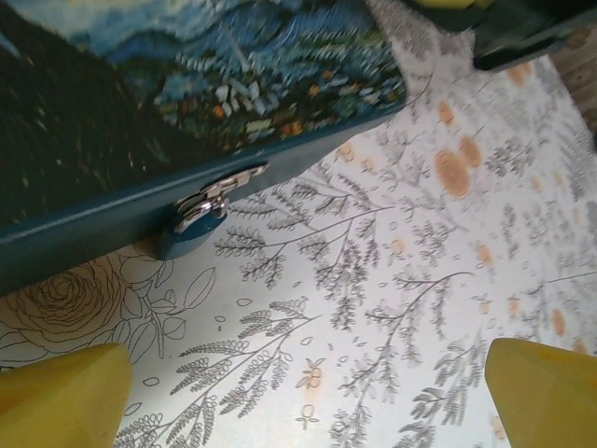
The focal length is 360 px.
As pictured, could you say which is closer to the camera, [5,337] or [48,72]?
[48,72]

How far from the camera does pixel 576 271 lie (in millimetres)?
350

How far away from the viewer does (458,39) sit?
35.1 centimetres

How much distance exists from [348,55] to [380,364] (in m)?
0.152

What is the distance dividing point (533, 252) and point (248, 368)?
27.9cm

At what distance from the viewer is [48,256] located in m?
0.101

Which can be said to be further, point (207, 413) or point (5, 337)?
point (207, 413)

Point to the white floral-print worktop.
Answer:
(401,280)

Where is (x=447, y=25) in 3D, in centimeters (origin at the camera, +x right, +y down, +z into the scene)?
(4.5, -6.1, 11.1)

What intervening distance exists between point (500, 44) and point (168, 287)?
0.147 metres

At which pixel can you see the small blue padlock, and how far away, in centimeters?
[191, 233], 12.9 centimeters

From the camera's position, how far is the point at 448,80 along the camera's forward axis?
12.50 inches

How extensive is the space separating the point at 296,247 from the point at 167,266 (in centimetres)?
6.4

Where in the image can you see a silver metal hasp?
[216, 191]

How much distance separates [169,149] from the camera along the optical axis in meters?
0.084

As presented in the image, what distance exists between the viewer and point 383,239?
221 millimetres

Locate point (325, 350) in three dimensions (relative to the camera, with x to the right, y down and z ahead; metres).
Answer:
(0.011, 0.062, 0.178)

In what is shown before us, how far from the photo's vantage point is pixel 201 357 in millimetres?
146

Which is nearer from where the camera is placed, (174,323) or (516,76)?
(174,323)

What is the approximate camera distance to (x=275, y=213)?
18.4 centimetres
